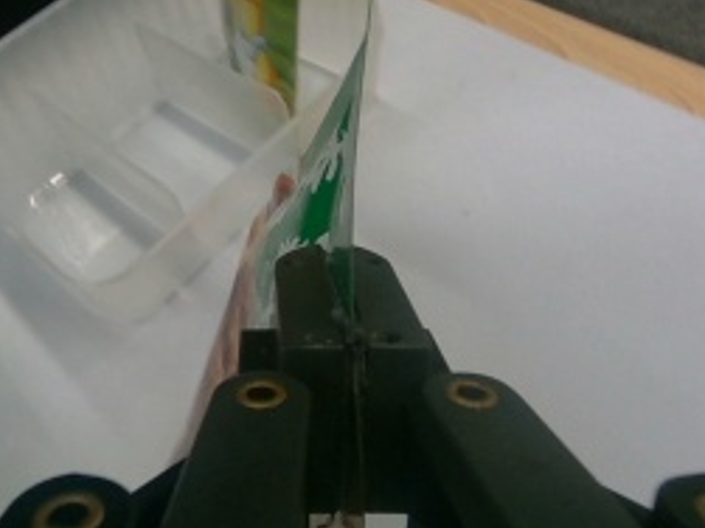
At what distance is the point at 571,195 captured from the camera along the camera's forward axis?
0.335 metres

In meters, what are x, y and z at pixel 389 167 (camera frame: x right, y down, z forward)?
(0.019, -0.055, 0.355)

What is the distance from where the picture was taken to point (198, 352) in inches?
11.72

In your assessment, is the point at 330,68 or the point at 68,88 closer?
the point at 68,88

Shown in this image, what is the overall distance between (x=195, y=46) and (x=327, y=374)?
1.235ft

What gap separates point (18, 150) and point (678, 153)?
366mm

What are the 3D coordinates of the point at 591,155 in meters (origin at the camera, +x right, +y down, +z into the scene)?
(0.127, -0.059, 0.348)

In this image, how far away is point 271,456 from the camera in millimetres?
61

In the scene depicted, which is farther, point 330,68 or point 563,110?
point 330,68

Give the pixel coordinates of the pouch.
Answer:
[327, 189]

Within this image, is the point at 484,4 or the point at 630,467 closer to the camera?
the point at 630,467

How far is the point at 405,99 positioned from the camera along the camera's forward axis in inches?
15.13

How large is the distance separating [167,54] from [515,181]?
214 millimetres

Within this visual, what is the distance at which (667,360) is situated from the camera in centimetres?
28.1

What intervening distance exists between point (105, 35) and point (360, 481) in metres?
0.350

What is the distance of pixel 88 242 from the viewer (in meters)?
0.340

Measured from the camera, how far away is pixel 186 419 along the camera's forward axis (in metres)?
0.279

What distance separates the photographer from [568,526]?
0.054 m
